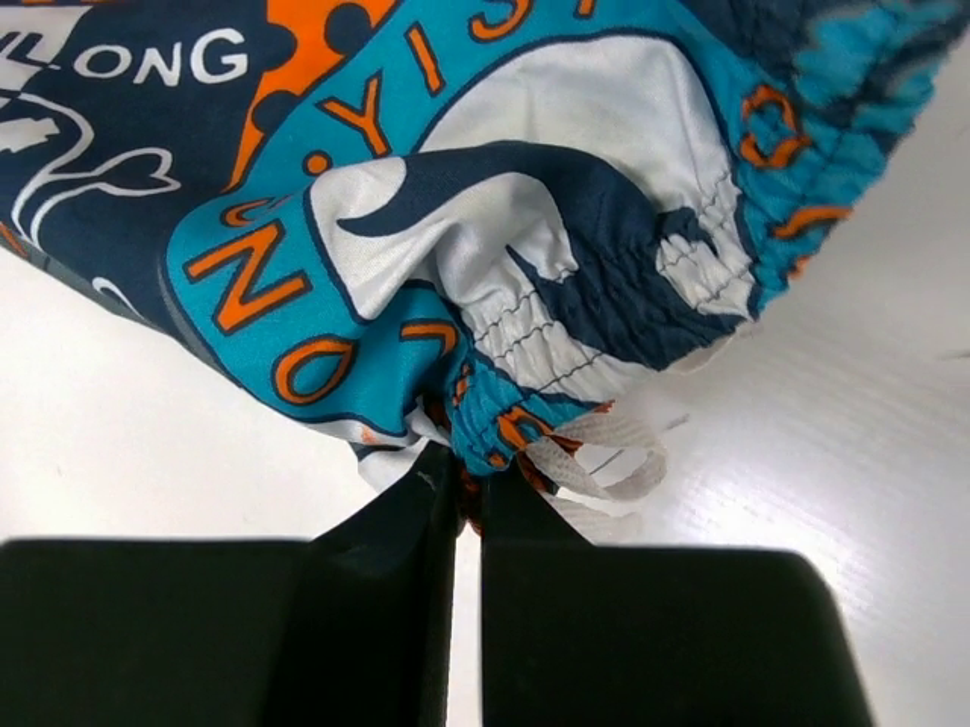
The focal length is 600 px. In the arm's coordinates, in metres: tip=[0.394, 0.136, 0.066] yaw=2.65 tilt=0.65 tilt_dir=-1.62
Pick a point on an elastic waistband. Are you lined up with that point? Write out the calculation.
Elastic waistband: at (494, 432)
Where the gripper would land if it went straight down: (531, 373)
Offset right in the image ≈ 0.018 m, ignoring height (the point only appears left of the landing spot because of the viewpoint)
Offset up in the image ≈ 0.019 m, ignoring height (the point only appears below the landing spot because of the viewpoint)
Image right, in the arm's axes = (cos(yaw), sin(yaw)) = (cos(2.65), sin(2.65)) = (-0.882, 0.472)
Image up, in the arm's axes = (-sin(yaw), cos(yaw)) = (-0.472, -0.882)
Move = offset right * image right + offset up * image up = 0.018 * (-0.882, 0.472) + 0.019 * (-0.472, -0.882) = (-0.025, -0.008) m
Goal = tip + move = (0.394, 0.136) + (-0.025, -0.008) = (0.369, 0.128) m
Length of the move = sqrt((-0.025)^2 + (-0.008)^2) = 0.026 m
Lined up (within 0.02 m)? 0.026 >= 0.02, so no
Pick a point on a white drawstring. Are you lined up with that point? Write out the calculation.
White drawstring: at (607, 462)
Where the gripper would land if it went straight down: (531, 373)
Offset right in the image ≈ 0.027 m
Offset up in the image ≈ -0.025 m
Image right, in the arm's axes = (cos(yaw), sin(yaw)) = (cos(2.65), sin(2.65)) = (-0.882, 0.472)
Image up, in the arm's axes = (-sin(yaw), cos(yaw)) = (-0.472, -0.882)
Move = offset right * image right + offset up * image up = 0.027 * (-0.882, 0.472) + (-0.025) * (-0.472, -0.882) = (-0.012, 0.035) m
Goal = tip + move = (0.394, 0.136) + (-0.012, 0.035) = (0.382, 0.171) m
Length of the move = sqrt((-0.012)^2 + 0.035^2) = 0.037 m
Lined up (within 0.02 m)? 0.037 >= 0.02, so no
